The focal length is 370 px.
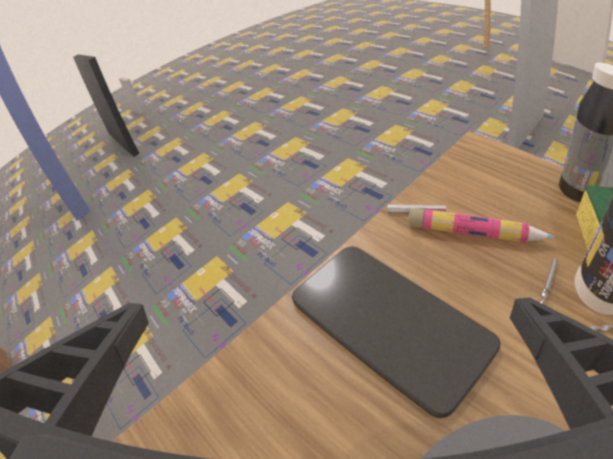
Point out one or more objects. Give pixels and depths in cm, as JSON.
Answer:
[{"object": "phone", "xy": [398, 330], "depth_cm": 24.6}, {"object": "marker", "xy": [475, 226], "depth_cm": 29.1}]

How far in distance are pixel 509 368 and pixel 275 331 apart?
0.17m

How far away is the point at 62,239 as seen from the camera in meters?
1.80

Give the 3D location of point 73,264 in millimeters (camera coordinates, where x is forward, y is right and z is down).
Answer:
(1623, -1196, 177)

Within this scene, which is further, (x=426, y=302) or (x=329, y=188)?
(x=329, y=188)

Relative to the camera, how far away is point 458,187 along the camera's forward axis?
13.72 inches

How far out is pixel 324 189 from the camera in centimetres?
163.2

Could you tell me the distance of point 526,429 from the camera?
0.472 ft

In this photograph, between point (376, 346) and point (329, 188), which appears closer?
point (376, 346)

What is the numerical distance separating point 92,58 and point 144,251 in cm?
125.9

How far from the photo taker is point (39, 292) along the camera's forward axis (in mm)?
1528

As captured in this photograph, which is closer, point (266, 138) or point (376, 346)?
point (376, 346)

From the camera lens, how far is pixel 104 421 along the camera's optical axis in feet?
3.31

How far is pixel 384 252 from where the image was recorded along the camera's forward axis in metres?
0.31

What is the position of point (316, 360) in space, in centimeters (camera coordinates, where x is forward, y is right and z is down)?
(25.1, 0.7, 9.4)

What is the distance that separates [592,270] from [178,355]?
1218mm

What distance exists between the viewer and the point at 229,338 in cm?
117.9

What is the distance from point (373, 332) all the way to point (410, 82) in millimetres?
2404
